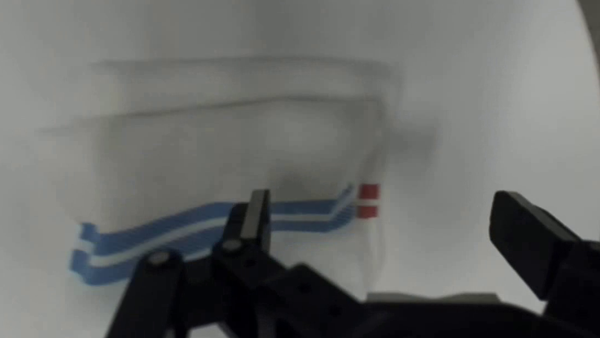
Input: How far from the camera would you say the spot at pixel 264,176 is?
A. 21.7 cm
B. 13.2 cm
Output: A
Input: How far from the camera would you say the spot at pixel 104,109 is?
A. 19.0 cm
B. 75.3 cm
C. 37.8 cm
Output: A
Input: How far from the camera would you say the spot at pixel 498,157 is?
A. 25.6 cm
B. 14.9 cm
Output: A
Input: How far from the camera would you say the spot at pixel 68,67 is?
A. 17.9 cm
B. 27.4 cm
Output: A
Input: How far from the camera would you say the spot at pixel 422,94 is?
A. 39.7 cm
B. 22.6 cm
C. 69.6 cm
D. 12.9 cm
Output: B
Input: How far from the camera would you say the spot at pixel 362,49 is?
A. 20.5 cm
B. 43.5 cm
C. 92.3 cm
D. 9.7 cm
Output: A
